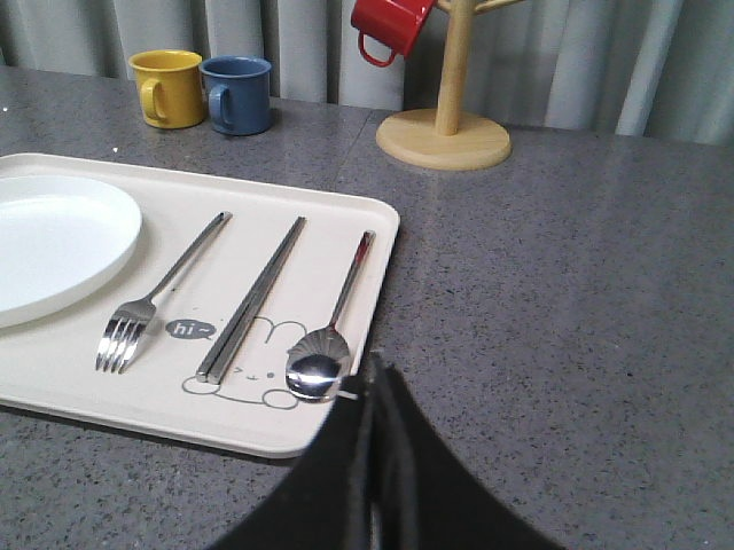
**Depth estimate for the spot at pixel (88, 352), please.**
Approximately 34.3 cm

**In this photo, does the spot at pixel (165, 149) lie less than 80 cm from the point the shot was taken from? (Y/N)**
Y

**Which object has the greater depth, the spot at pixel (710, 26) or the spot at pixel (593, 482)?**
The spot at pixel (710, 26)

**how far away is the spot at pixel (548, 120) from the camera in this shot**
Approximately 68.7 cm

